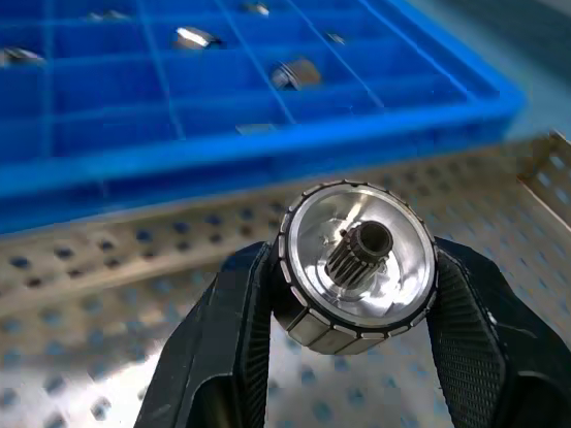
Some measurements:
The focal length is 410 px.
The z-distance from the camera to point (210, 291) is 7 centimetres.
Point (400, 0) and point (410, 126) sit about 17 centimetres from each other.
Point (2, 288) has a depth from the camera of 15 centimetres.
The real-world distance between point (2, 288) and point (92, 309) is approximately 3 centimetres.
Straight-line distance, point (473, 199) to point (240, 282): 20 centimetres.
